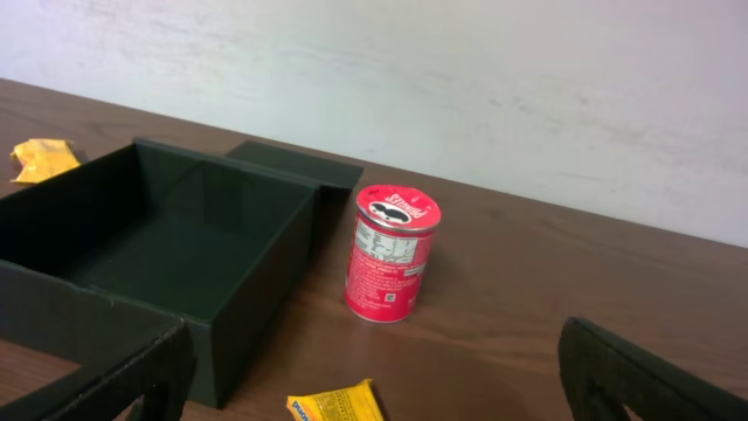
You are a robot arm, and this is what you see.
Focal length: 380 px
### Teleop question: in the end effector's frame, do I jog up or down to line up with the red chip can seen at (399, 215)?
down

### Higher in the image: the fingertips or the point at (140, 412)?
the fingertips

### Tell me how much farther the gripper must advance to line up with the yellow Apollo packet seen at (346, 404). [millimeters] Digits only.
90

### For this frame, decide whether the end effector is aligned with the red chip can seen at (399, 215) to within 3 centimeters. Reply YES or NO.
NO

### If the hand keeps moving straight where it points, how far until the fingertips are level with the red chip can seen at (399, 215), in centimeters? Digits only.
20.0

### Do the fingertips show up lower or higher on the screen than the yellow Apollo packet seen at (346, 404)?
higher

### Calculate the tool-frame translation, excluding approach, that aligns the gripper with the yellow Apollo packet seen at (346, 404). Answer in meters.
0.015 to the left / 0.135 down

